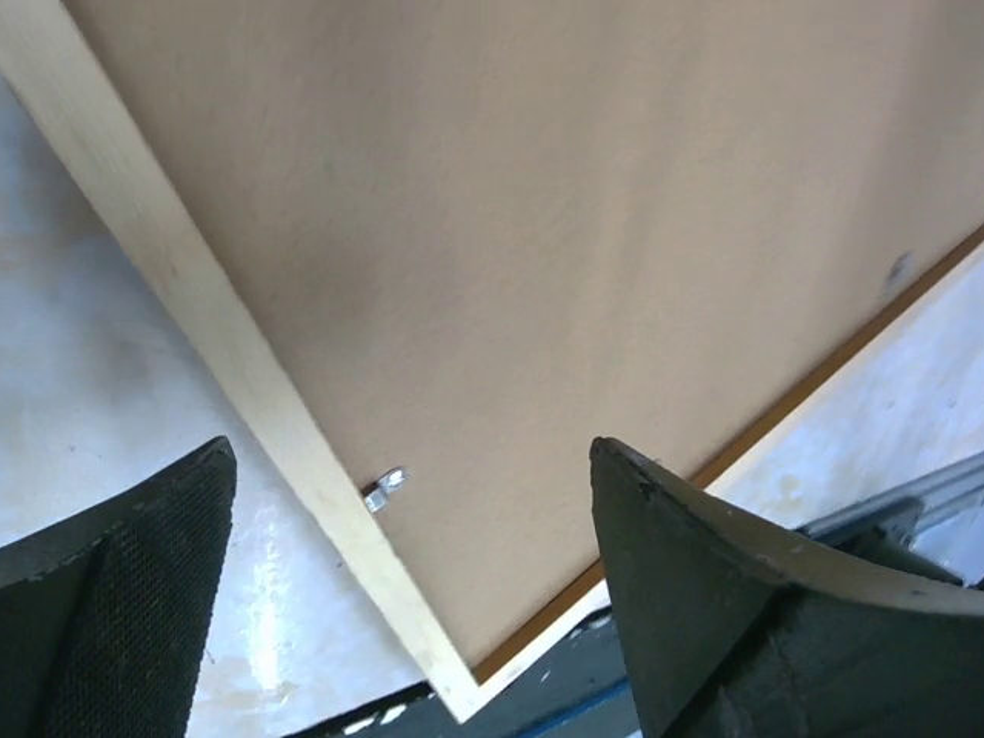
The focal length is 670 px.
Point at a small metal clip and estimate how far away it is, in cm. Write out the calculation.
Location: (385, 489)
Edges: (365, 505), (402, 468)
Size in the image = √((402 - 365)² + (505 - 468)²) = 52 px
Physical size ≈ 1.7 cm
Distance from the camera = focal length · physical size / size in the image = 670 · 1.7 / 52 = 21.9 cm
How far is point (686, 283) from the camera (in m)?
0.266
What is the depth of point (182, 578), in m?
0.112
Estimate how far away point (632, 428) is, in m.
0.288
